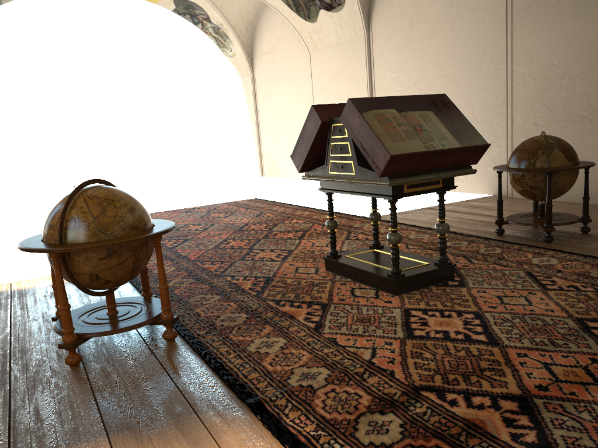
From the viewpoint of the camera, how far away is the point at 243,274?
252 inches

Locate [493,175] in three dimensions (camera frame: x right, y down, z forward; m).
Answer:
(4.25, -1.29, 11.32)

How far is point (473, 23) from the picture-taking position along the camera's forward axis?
36.5 ft

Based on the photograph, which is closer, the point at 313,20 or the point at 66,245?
the point at 66,245

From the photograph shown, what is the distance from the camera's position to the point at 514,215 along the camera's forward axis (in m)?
7.63

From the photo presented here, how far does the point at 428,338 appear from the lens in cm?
407

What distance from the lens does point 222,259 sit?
733 centimetres

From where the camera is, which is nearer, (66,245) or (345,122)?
(66,245)

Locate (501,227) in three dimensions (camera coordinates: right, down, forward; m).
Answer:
(2.94, -0.09, 7.49)

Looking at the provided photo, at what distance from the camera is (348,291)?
5.41m

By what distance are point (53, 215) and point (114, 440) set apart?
198 centimetres

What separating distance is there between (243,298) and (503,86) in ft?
26.5

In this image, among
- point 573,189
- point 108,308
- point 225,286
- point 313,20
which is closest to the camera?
point 108,308

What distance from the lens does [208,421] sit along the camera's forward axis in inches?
125

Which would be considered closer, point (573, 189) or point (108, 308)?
point (108, 308)

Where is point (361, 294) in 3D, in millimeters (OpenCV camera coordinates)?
(630, 614, 5247)

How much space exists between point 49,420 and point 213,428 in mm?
1135

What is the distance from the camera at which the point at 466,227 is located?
8214 millimetres

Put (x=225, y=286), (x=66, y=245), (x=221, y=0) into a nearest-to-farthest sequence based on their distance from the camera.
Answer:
(x=66, y=245) < (x=225, y=286) < (x=221, y=0)

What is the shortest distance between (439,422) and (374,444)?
0.43 metres

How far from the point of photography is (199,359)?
13.4 feet

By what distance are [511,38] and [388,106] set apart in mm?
6754

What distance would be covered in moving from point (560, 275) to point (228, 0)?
16.9 m
